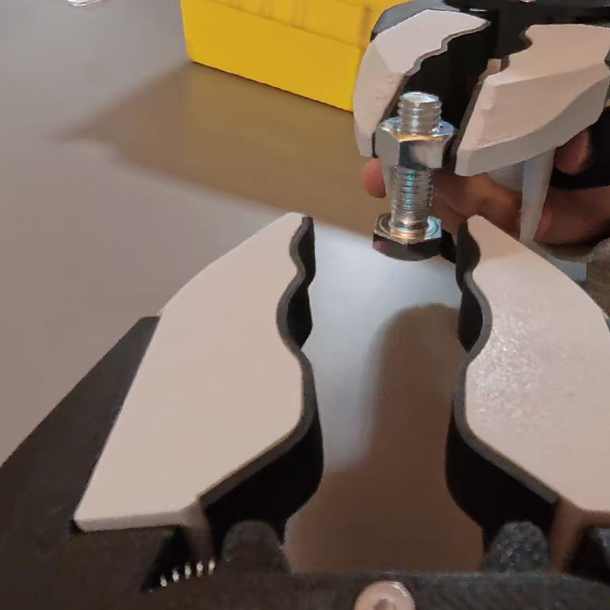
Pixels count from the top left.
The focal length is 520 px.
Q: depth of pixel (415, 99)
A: 10.8cm
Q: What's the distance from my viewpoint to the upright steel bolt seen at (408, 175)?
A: 11.6cm
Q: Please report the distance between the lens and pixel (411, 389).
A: 22.0cm
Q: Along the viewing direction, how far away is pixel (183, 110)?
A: 35.9cm
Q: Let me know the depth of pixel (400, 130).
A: 11.2cm
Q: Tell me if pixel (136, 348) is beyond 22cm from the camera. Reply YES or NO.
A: NO
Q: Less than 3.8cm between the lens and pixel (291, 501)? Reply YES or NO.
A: NO
